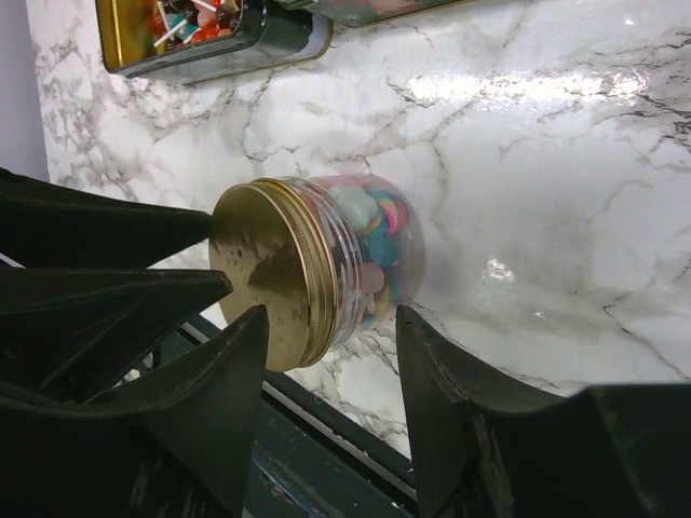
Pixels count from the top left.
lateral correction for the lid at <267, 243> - left
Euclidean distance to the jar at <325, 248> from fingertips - 26 mm
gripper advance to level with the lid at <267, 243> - 32 mm
